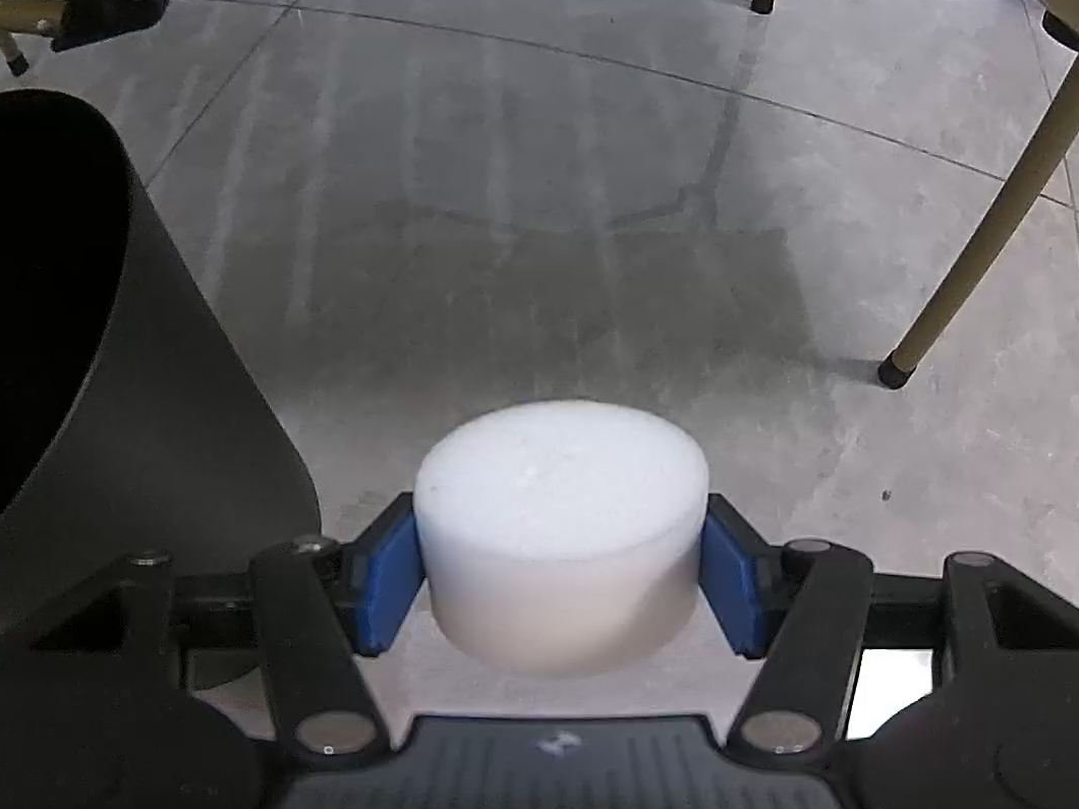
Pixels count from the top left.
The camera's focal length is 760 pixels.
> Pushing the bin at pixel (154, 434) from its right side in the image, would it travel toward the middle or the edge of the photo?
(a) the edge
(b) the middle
a
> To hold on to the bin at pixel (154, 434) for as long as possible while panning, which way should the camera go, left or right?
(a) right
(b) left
b
